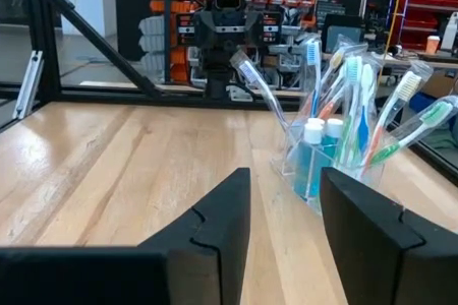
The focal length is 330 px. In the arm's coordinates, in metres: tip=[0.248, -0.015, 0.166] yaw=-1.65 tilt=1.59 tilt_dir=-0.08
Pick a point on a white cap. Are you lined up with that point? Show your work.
White cap: at (313, 131)
Going straight down, the gripper lands: below the image
Offset right in the image ≈ 0.070 m
Offset up in the image ≈ 0.281 m
Image right, in the arm's axes = (cos(yaw), sin(yaw)) = (cos(-1.65), sin(-1.65)) = (-0.079, -0.997)
Image up, in the arm's axes = (-sin(yaw), cos(yaw)) = (0.997, -0.079)
Move = offset right × image right + offset up × image up = 0.070 × (-0.079, -0.997) + 0.281 × (0.997, -0.079) = (0.275, -0.092) m
Target = tip + move = (0.248, -0.015) + (0.275, -0.092) = (0.523, -0.107) m
Length of the move = √(0.275² + (-0.092)²) = 0.290 m
Lined up (within 0.02 m)? 0.290 ≥ 0.02, so no
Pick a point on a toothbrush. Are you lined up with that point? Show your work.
Toothbrush: at (404, 93)
Going straight down, the gripper lands: below the image
Offset right in the image ≈ 0.151 m
Offset up in the image ≈ 0.239 m
Image right, in the arm's axes = (cos(yaw), sin(yaw)) = (cos(-1.65), sin(-1.65)) = (-0.079, -0.997)
Image up, in the arm's axes = (-sin(yaw), cos(yaw)) = (0.997, -0.079)
Move = offset right × image right + offset up × image up = 0.151 × (-0.079, -0.997) + 0.239 × (0.997, -0.079) = (0.226, -0.169) m
Target = tip + move = (0.248, -0.015) + (0.226, -0.169) = (0.474, -0.184) m
Length of the move = √(0.226² + (-0.169)²) = 0.282 m
Lined up (within 0.02 m)? 0.282 ≥ 0.02, so no
